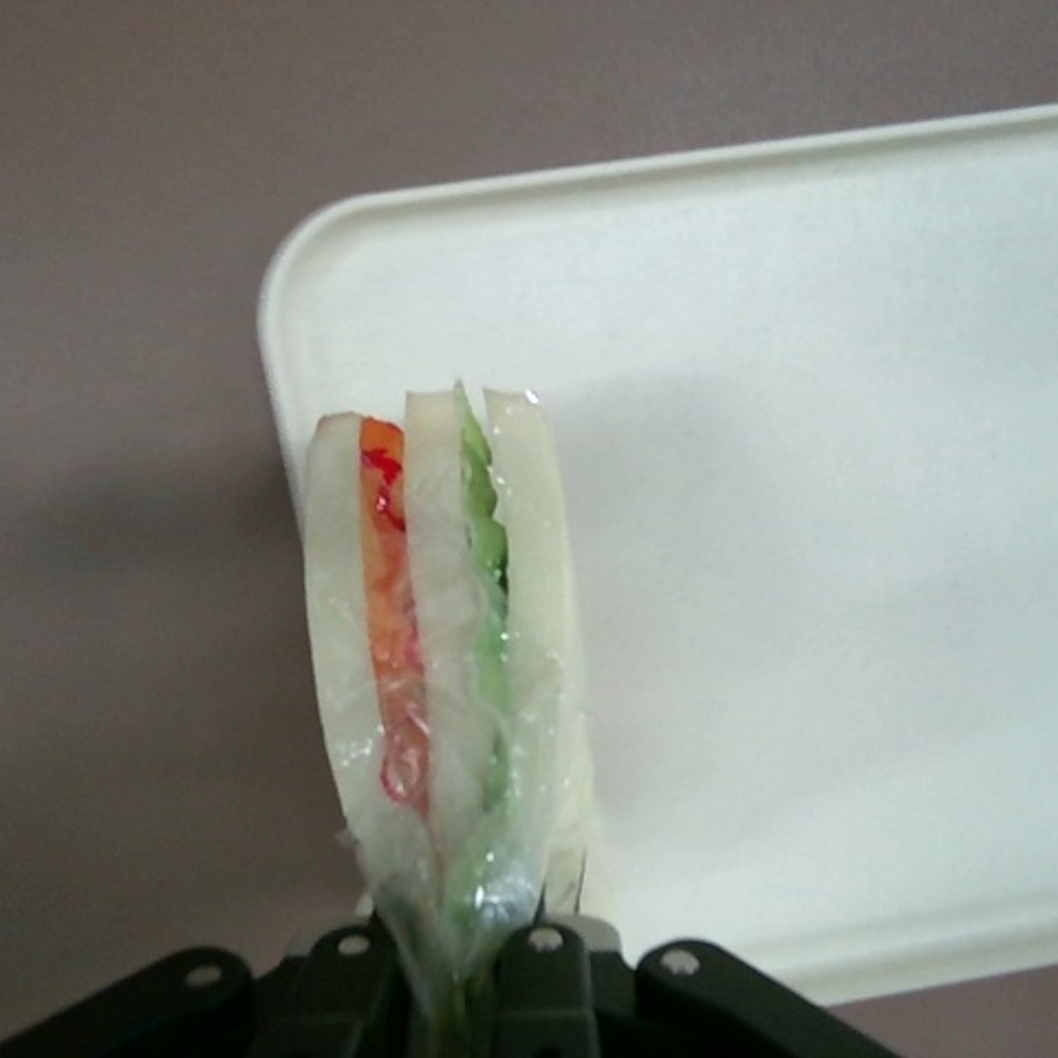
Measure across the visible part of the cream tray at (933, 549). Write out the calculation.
Real span ≈ 27.0 cm
Edges: (764, 147), (876, 995)
Span in pixels = √((876 − 764)² + (995 − 147)²) = 855 px
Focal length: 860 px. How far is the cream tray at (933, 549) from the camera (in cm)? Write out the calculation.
Depth = focal length × real span / span in pixels = 860 × 27.0 / 855 = 27.2 cm
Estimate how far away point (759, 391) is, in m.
0.25
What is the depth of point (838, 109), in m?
0.23
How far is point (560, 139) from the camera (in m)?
0.23
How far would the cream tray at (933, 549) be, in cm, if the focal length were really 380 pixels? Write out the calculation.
Depth = focal length × real span / span in pixels = 380 × 27.0 / 855 = 12.0 cm
